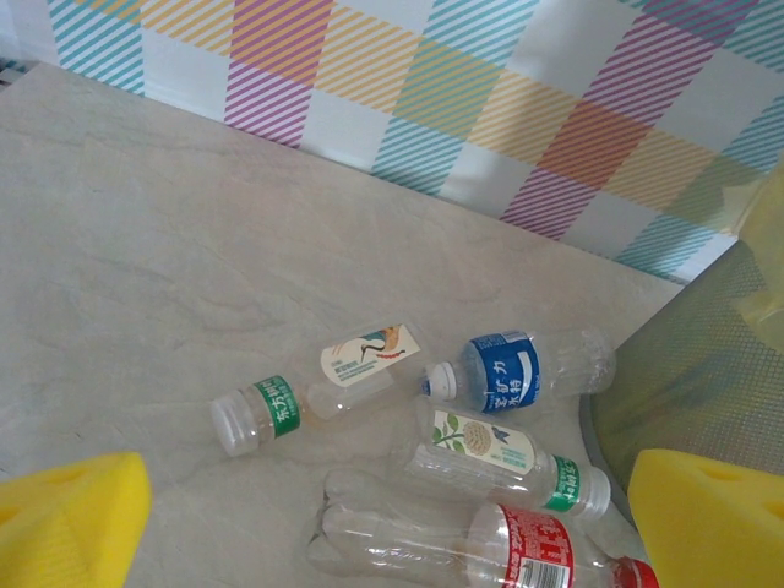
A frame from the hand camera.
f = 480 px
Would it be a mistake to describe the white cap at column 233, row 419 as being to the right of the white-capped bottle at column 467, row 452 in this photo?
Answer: Yes
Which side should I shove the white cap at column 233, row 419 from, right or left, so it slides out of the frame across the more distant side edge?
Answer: Left
